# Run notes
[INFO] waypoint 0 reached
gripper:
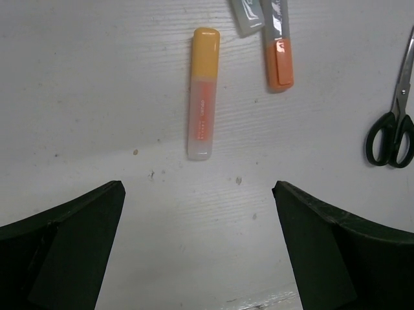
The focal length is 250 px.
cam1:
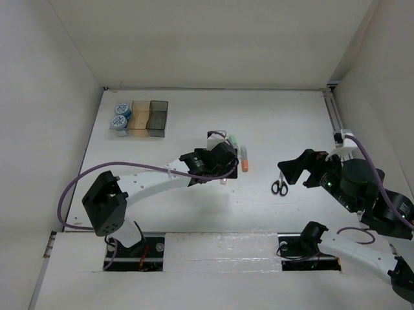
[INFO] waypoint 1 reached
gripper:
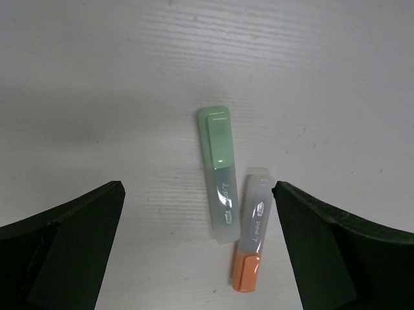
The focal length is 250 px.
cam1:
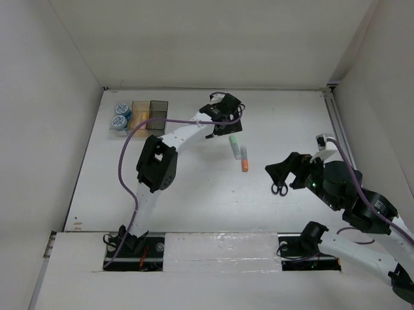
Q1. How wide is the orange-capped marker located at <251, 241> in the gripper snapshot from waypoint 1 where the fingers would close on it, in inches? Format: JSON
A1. {"estimate_in": 0.9}

